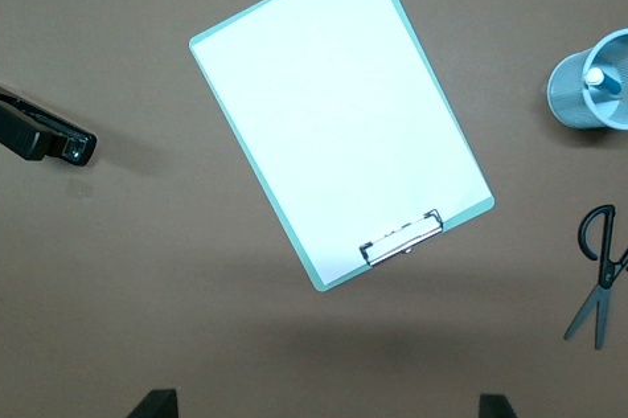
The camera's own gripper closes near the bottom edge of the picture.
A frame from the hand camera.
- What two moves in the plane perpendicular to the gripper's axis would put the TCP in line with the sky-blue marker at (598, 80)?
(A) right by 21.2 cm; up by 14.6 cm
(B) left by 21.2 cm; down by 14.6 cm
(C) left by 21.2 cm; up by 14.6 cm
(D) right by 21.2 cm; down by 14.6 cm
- A
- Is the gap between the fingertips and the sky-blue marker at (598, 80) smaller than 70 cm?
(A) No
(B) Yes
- B
